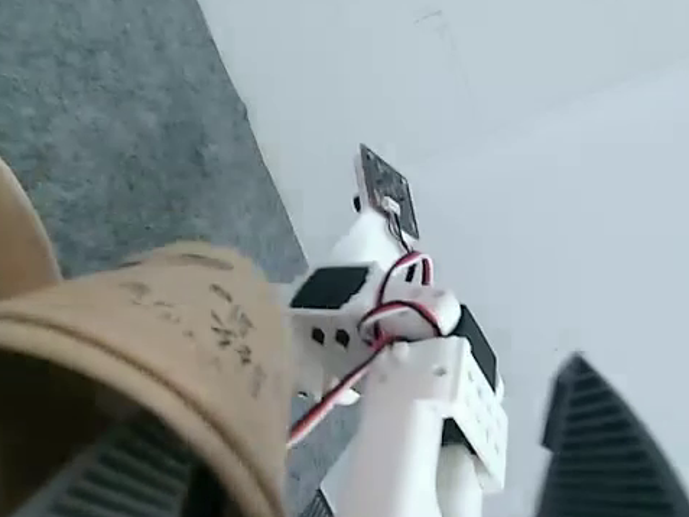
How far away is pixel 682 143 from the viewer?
616mm

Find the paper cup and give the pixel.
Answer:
(152, 329)

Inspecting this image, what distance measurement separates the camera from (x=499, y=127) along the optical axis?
2.148 ft

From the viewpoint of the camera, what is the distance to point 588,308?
2.151 ft

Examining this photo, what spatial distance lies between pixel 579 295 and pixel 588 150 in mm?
139

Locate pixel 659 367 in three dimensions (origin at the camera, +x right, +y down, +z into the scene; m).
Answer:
(0.296, 0.103, 0.639)

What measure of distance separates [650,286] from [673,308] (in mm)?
27

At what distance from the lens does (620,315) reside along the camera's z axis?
2.120 ft

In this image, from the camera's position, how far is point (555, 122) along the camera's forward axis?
63.5 cm

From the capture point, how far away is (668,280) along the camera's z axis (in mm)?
633

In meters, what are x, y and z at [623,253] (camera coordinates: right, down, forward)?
(0.265, -0.005, 0.643)

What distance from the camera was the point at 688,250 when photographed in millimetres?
625

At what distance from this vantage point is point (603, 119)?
2.060ft

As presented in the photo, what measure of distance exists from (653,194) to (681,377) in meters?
0.172
